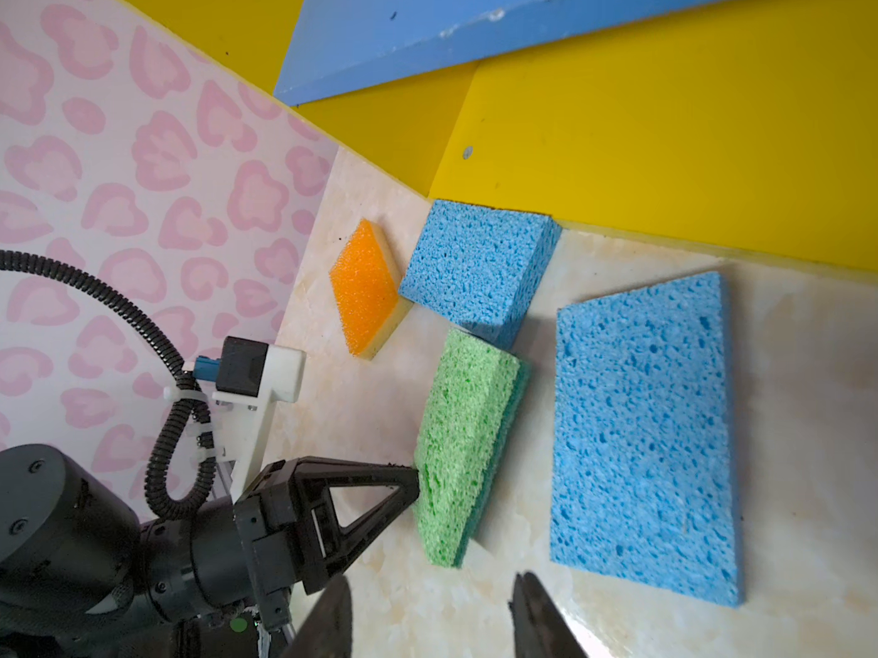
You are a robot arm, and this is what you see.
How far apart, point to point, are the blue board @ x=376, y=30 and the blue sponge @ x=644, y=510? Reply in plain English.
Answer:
Somewhere around 20.6 cm.
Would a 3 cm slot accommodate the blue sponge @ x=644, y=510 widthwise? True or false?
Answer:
false
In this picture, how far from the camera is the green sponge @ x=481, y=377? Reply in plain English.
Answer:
The green sponge @ x=481, y=377 sits about 23.4 cm away.
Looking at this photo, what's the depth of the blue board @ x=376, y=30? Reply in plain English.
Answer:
About 15.7 cm from the camera.
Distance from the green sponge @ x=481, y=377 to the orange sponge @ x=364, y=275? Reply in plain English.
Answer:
It comes to 19.3 cm.
